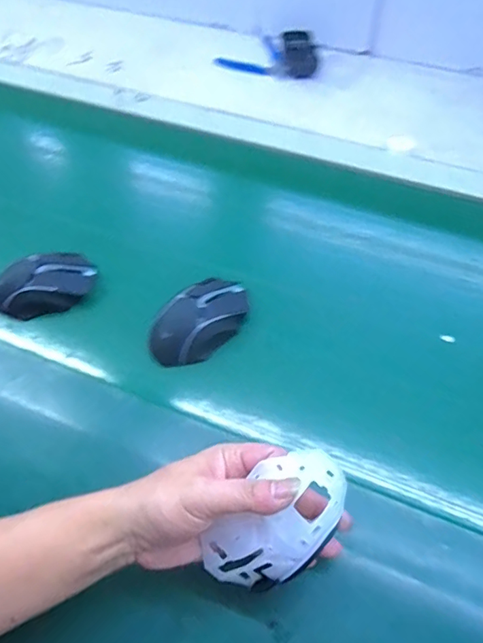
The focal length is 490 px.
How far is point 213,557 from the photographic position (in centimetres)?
34.7

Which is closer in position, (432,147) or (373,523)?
(373,523)

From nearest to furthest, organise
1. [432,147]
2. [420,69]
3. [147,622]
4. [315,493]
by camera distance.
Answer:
[315,493], [147,622], [432,147], [420,69]

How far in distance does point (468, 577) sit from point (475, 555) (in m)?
0.018

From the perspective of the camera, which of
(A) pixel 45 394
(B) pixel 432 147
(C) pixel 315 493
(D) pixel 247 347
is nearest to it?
(C) pixel 315 493

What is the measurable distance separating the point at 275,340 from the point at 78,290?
0.738ft

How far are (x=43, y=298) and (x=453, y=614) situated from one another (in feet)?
1.565

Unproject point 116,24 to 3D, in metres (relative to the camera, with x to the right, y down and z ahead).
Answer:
(-0.221, -0.525, 0.871)

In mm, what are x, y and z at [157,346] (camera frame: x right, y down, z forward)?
(-85, 26, 498)

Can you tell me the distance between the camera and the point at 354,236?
594 mm

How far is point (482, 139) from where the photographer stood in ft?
2.273

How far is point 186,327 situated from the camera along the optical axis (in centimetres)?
50.0

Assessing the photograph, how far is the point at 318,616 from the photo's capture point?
0.374m

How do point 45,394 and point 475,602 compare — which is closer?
point 475,602

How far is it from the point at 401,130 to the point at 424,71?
0.153 metres

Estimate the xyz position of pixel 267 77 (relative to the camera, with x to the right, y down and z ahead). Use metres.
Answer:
(0.042, -0.391, 0.788)

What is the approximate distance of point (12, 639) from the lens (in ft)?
1.227

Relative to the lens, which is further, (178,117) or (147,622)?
(178,117)

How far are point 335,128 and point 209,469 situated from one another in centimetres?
56.6

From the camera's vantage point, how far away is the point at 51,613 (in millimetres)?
381

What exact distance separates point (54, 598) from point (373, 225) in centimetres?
49.3

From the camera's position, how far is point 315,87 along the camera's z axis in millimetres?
769

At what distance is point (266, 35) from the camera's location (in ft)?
2.784
